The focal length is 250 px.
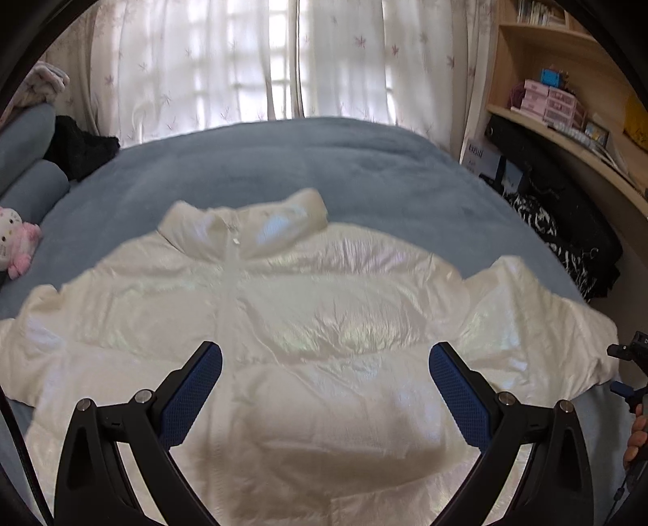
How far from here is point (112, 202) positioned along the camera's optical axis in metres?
0.428

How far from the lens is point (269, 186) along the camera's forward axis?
1.505ft

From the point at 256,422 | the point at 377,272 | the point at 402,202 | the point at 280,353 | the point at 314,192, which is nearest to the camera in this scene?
the point at 256,422

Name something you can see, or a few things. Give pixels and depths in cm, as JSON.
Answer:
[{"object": "glossy white puffer jacket", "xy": [308, 324], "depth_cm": 23.0}]

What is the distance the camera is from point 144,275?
245 mm

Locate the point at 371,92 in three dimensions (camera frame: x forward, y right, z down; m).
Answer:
(0.880, 0.223, -0.797)

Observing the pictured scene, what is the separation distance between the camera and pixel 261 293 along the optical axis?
0.250 metres

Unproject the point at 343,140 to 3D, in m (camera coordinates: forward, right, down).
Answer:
(0.692, 0.067, -0.410)

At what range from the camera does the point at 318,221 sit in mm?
306

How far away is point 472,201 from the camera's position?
490mm

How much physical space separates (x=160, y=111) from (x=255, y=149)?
0.683 meters

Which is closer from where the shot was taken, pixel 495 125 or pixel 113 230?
pixel 113 230

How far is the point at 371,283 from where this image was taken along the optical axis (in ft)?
0.882

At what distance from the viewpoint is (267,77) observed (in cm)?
80.9

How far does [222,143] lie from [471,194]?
73.6cm

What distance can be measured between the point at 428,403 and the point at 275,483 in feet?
0.442

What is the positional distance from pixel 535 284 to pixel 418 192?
319 mm

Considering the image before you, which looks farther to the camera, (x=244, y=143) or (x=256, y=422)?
(x=244, y=143)
